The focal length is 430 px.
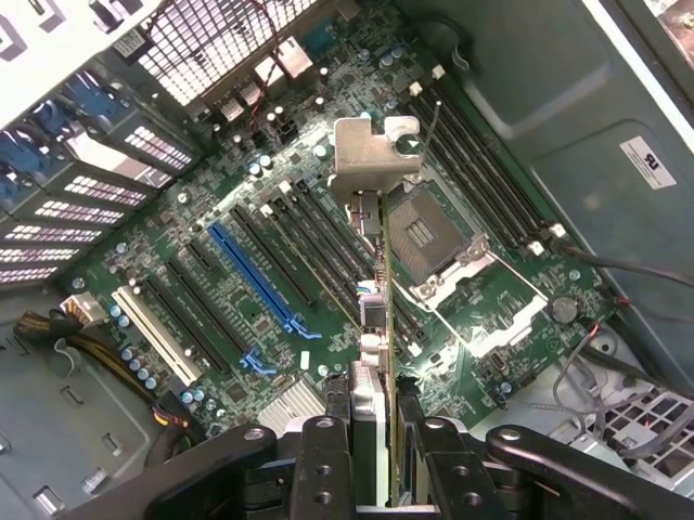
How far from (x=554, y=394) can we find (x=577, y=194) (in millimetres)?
145

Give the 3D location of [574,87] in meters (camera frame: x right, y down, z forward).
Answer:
(0.121, -0.095, 0.224)

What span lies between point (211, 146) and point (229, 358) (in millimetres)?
157

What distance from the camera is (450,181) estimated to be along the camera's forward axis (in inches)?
12.51

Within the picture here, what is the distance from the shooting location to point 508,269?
32.3cm

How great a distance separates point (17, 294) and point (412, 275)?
0.880ft

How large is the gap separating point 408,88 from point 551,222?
0.144 m

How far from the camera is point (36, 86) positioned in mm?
163

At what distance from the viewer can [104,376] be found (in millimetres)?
295

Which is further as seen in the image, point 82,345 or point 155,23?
point 82,345

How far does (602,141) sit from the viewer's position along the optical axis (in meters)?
0.232

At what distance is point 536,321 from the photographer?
1.066ft

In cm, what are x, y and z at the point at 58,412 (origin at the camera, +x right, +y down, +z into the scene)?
(-16.5, 8.5, 24.3)

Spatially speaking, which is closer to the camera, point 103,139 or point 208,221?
point 103,139

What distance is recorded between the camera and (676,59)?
0.170 meters

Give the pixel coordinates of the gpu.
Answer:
[374,325]

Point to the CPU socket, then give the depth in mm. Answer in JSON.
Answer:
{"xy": [428, 233], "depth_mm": 318}

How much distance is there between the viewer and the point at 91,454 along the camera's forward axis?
0.242 meters

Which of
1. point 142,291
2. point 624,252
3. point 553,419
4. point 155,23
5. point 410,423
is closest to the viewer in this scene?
point 410,423
